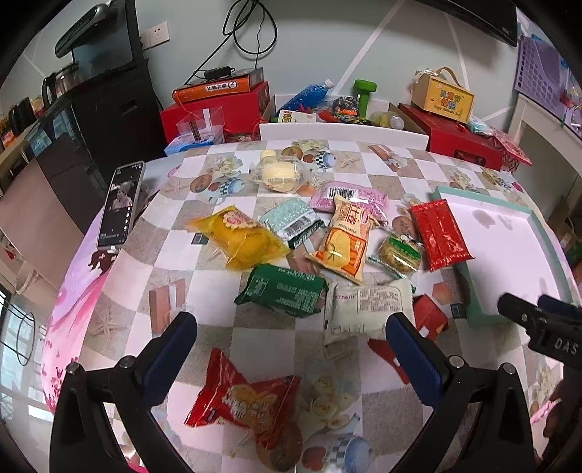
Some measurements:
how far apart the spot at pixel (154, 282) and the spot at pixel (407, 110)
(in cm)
~80.3 centimeters
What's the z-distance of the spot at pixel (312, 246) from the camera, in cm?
~26.9 centimeters
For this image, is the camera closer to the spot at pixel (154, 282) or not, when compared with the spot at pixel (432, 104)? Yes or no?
yes
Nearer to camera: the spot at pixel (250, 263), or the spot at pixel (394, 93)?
the spot at pixel (250, 263)
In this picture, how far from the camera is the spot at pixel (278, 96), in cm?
~62.9 centimeters
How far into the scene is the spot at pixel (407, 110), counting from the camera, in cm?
~54.9 centimeters
